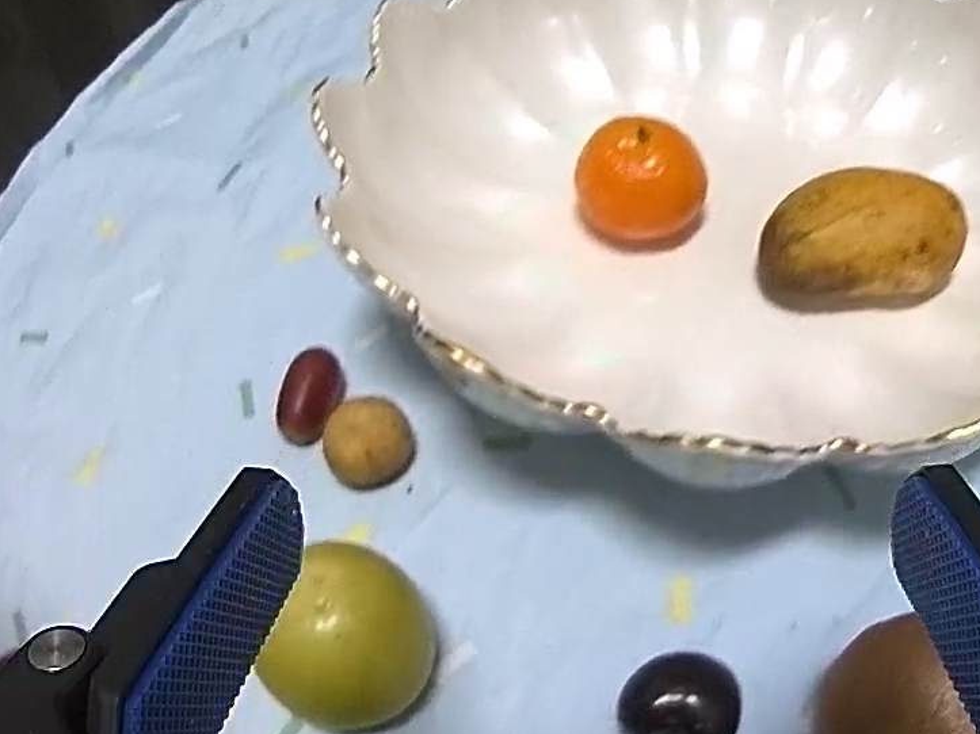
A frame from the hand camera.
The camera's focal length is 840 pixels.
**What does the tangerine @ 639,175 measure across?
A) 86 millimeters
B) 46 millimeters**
B

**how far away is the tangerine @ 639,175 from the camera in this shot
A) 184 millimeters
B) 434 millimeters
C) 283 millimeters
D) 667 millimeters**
C

